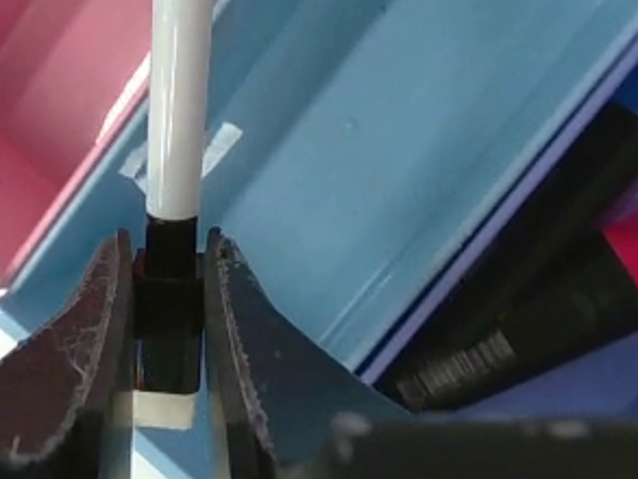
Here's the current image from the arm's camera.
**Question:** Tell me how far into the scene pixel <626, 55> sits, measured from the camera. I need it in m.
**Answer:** Pixel <626, 55> sits about 0.175 metres away.

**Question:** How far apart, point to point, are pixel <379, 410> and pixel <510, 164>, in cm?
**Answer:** I'd say 11.0 centimetres.

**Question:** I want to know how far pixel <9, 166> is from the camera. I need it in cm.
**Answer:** 25.1 centimetres from the camera.

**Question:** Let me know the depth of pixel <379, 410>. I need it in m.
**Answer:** It's 0.083 metres away.

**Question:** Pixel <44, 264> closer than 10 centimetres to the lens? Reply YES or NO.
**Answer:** NO

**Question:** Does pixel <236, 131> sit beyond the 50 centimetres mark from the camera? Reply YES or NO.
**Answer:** NO

